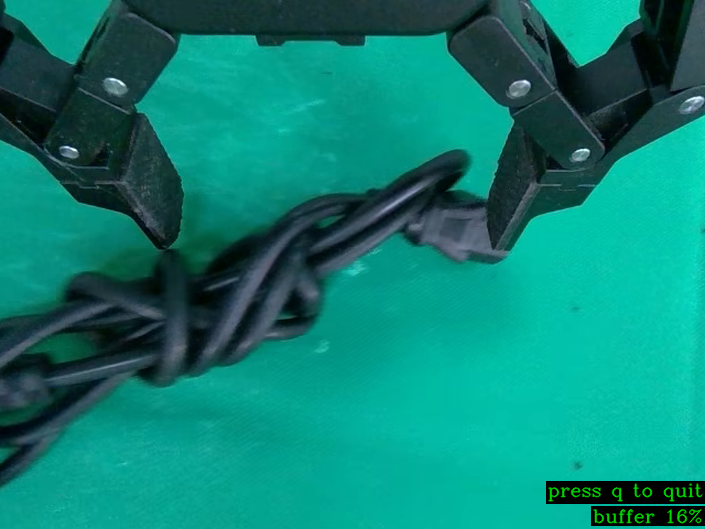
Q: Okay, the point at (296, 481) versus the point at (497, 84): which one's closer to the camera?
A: The point at (497, 84) is closer to the camera.
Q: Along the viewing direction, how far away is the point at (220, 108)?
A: Close to 179 mm.
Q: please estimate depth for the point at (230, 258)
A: Roughly 151 mm.
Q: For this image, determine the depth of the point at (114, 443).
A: Roughly 152 mm from the viewpoint.
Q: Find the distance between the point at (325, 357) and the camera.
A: Maybe 165 mm.
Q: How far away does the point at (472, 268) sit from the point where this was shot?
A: About 178 mm.
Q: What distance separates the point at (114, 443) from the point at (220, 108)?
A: Estimated: 120 mm.
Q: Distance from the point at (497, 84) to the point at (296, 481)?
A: Estimated: 133 mm.
